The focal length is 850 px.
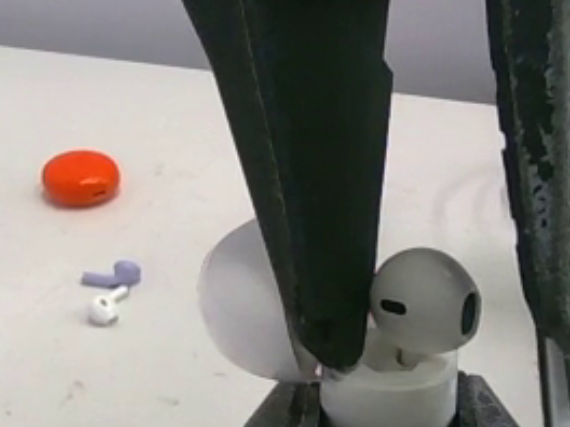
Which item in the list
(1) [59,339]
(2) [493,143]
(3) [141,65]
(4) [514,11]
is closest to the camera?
(4) [514,11]

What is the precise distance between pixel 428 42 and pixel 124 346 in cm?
43.1

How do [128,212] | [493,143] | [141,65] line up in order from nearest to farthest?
[128,212] < [493,143] < [141,65]

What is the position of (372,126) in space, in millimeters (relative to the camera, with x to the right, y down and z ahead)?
(14, -14, 133)

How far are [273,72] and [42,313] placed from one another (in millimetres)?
401

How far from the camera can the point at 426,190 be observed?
60.6cm

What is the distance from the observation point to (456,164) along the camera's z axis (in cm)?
64.1

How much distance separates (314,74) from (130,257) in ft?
1.392

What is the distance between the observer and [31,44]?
2.733 feet

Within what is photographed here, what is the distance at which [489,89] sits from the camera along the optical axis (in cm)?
76.9

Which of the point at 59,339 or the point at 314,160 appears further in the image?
the point at 59,339

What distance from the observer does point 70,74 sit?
2.462 ft

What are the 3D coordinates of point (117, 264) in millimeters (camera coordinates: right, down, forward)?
(-96, 30, 505)

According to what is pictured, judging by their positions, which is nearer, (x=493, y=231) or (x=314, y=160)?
(x=314, y=160)

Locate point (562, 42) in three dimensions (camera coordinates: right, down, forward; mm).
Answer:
(31, -19, 92)

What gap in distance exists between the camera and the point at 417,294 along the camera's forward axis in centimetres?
11.8

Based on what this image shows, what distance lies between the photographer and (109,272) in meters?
0.515

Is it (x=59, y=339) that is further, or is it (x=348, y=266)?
(x=59, y=339)

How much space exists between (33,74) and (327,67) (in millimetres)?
667

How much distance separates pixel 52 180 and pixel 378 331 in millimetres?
478

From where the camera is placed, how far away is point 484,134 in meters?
0.686

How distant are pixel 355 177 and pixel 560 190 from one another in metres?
0.037

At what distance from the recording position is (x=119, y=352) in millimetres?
455
